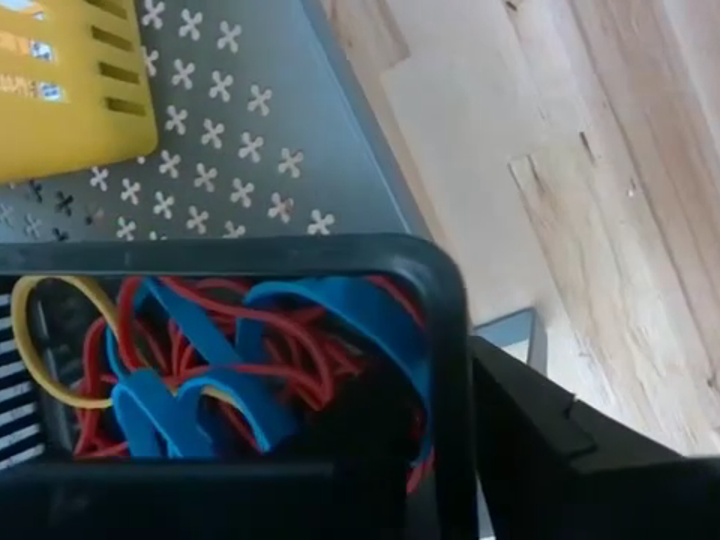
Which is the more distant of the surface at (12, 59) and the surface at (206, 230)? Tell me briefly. The surface at (206, 230) is farther.
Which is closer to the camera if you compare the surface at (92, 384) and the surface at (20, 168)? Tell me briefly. It looks like the surface at (20, 168) is nearer.
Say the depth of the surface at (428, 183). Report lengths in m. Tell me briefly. 0.259 meters.
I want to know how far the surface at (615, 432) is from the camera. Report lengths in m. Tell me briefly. Approximately 0.061 meters.
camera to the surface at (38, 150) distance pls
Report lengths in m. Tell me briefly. Roughly 0.097 meters from the viewpoint.
